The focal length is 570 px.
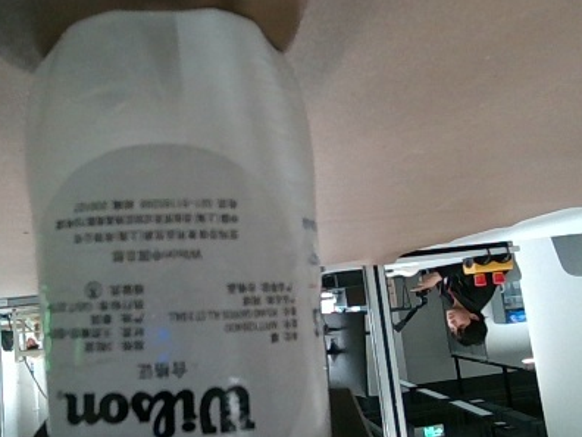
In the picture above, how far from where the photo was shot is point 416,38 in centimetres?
15.2

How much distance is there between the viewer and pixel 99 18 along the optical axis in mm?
114

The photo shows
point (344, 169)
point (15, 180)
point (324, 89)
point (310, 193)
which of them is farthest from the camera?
point (344, 169)

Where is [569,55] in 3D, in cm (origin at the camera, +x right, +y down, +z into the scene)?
(8.4, -5.0, 17.9)

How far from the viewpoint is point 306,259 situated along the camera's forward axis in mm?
128

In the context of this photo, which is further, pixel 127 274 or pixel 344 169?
pixel 344 169

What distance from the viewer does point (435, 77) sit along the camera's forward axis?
0.600ft

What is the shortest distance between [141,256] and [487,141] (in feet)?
0.721

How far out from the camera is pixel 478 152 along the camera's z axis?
30.4 centimetres

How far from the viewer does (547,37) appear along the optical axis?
0.536ft

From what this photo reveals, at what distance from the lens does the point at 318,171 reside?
0.298m

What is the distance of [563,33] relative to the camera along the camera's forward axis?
161mm

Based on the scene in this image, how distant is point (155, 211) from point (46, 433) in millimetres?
57

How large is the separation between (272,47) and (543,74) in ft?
0.354

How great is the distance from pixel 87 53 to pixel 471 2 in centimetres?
8.8

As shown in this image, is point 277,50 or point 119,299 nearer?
point 119,299

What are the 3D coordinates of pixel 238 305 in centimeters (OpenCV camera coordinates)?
(-1.0, 1.7, 11.2)

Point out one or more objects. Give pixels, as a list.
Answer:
- upright clear Wilson can (169, 340)
